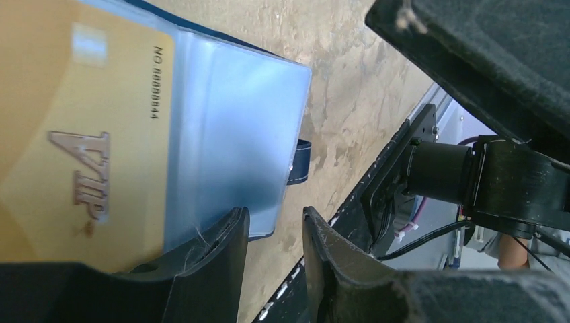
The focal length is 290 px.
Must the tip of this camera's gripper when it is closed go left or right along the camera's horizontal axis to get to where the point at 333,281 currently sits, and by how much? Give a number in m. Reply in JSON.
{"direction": "right", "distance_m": 0.017}

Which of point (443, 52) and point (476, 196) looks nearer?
point (443, 52)

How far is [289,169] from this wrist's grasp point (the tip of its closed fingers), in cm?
2.5

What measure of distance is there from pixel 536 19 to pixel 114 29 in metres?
0.10

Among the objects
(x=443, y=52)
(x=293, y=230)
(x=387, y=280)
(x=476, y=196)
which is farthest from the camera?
(x=476, y=196)

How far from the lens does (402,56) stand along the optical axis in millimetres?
301

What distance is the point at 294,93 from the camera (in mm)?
143

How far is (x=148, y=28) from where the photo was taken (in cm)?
9.1

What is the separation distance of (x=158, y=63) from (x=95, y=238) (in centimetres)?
6.0

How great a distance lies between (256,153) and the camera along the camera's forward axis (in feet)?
0.46

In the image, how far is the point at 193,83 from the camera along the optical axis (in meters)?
0.11

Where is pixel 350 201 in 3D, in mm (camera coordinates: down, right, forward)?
(33, 55, 260)

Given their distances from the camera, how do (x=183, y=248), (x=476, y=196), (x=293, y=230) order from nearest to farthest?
(x=183, y=248)
(x=293, y=230)
(x=476, y=196)

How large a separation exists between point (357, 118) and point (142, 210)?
19.0cm

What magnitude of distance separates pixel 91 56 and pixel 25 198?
0.141 ft

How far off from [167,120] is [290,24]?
0.327 feet

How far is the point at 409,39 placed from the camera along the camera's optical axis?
66mm

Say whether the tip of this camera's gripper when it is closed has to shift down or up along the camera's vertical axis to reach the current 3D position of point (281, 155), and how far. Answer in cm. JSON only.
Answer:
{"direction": "up", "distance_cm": 2.9}

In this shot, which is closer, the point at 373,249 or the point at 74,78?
the point at 74,78

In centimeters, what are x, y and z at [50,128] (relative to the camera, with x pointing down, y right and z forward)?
(-1.0, -6.5, 7.8)

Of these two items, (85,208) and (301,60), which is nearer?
(85,208)

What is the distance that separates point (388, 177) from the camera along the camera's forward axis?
29.7 cm

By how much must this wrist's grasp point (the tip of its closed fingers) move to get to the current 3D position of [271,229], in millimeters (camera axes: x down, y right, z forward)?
(12, -3, 16)

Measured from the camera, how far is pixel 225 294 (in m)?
0.10

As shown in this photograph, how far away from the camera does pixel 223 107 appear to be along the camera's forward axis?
0.12 meters

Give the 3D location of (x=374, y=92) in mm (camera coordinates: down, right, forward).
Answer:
(-65, 77, 263)

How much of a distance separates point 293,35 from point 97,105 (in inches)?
4.63
